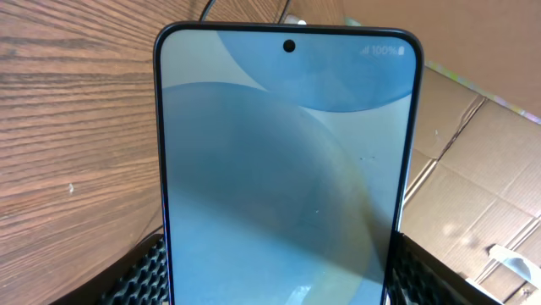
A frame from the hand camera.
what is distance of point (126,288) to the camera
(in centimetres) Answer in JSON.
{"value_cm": 6.6}
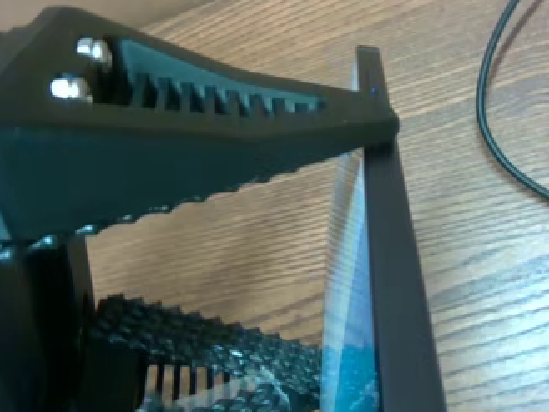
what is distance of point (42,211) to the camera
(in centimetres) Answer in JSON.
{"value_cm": 8.5}
